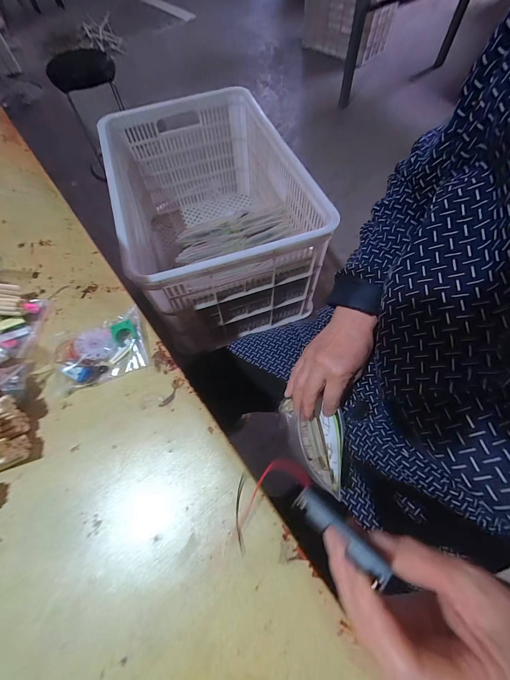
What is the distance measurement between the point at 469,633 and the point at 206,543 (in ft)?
0.586

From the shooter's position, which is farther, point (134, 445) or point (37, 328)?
point (37, 328)

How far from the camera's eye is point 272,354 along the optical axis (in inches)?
19.54

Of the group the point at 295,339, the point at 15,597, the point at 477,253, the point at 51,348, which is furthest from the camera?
the point at 295,339

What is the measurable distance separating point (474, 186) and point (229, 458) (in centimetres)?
30.6

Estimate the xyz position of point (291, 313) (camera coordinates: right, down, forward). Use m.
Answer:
(0.099, -0.074, 0.760)

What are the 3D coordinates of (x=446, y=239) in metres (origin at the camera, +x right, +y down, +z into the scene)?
(0.150, -0.079, 0.215)

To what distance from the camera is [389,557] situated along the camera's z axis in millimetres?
156

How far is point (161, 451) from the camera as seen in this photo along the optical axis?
26.5cm

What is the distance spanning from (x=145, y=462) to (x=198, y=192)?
98.1cm

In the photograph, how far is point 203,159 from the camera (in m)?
0.896

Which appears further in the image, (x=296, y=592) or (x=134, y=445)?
(x=134, y=445)

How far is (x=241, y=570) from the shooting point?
22.5 centimetres

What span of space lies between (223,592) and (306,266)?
54.9 cm

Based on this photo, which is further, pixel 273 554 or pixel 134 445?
pixel 134 445

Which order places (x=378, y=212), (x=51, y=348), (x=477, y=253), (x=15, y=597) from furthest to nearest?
(x=378, y=212) → (x=51, y=348) → (x=15, y=597) → (x=477, y=253)

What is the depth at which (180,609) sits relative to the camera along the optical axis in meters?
0.217

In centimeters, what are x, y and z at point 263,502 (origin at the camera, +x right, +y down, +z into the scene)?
(0.8, 14.4, 24.4)

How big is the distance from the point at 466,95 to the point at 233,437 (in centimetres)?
86.4

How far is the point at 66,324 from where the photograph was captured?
333 mm

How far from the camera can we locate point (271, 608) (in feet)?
0.703

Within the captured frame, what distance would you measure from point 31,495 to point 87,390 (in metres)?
0.102

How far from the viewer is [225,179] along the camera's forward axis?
978 millimetres
